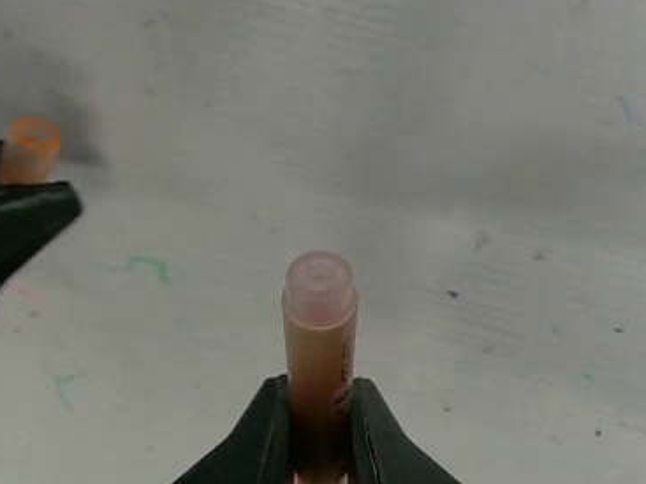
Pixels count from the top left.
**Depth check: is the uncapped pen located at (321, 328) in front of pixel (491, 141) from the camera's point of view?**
Yep

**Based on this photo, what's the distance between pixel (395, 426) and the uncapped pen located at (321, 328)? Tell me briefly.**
As the crow flies, pixel (395, 426) to the uncapped pen located at (321, 328) is 2.3 centimetres.

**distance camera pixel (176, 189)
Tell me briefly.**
Seen from the camera, pixel (176, 189) lies at a depth of 20.3 centimetres.

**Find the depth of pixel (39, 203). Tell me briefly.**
From the viewpoint of this photo, pixel (39, 203) is 17.6 centimetres away.

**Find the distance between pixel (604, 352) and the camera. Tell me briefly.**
Pixel (604, 352) sits 19.0 centimetres from the camera.

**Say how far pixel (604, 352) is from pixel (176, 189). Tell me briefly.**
The estimated distance from pixel (176, 189) to pixel (604, 352) is 13.0 centimetres.

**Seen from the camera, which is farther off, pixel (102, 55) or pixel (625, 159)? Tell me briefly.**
Of pixel (102, 55) and pixel (625, 159), the one farther from the camera is pixel (102, 55).

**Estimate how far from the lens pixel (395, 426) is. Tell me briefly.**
From where the picture was taken, pixel (395, 426) is about 11.3 centimetres away.

